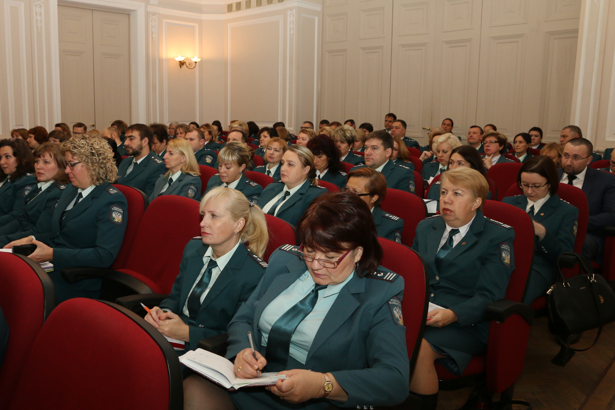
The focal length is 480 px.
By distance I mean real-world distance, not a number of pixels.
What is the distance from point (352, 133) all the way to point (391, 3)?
4248mm

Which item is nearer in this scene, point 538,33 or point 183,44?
point 538,33

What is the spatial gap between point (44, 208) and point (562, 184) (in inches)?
128

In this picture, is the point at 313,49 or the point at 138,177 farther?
the point at 313,49

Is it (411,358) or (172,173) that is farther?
(172,173)

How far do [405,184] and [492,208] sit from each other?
164cm

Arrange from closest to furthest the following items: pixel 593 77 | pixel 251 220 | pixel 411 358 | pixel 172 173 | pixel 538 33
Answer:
pixel 411 358 → pixel 251 220 → pixel 172 173 → pixel 593 77 → pixel 538 33

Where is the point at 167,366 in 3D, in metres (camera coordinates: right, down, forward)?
(-0.27, 0.31, 0.93)

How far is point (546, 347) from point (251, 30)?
9367 millimetres

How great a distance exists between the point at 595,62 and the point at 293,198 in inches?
179

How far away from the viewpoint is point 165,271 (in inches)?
94.3

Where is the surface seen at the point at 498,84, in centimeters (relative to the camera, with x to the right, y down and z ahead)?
(306, -194, 766)

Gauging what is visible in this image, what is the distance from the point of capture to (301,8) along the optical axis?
376 inches

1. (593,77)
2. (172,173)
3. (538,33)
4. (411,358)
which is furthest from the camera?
(538,33)

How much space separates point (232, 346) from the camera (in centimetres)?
151

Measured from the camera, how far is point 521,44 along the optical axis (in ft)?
24.1

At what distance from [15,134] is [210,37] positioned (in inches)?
232

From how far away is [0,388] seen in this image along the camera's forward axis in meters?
1.23

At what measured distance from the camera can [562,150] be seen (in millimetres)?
4559

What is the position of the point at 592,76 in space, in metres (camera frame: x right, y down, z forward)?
(3.39, -1.53, 5.68)

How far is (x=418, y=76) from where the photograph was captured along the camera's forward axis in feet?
28.3

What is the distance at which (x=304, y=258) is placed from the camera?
58.9 inches

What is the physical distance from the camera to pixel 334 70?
9.90m
